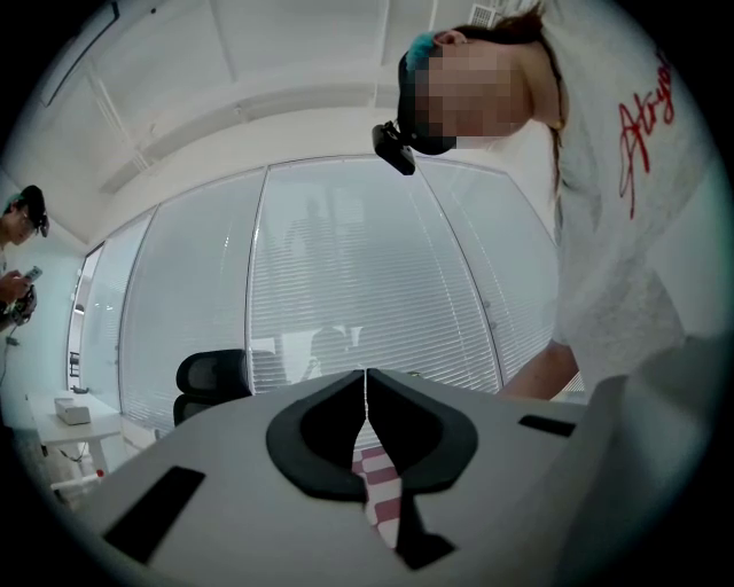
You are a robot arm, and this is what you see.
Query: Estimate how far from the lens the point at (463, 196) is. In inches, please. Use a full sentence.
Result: The point at (463, 196) appears at a camera distance of 40.9 in.
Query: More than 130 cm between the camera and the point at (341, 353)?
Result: No.
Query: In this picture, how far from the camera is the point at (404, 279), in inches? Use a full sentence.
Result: Along the camera's viewing axis, the point at (404, 279) is 31.3 in out.
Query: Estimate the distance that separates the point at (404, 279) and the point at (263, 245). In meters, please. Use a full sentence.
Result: The distance of the point at (404, 279) from the point at (263, 245) is about 0.717 m.
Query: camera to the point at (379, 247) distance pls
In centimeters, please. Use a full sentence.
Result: Along the camera's viewing axis, the point at (379, 247) is 83.8 cm out.
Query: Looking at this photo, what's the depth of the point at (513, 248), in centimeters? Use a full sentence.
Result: Relative to the camera, the point at (513, 248) sits at a depth of 93.1 cm.
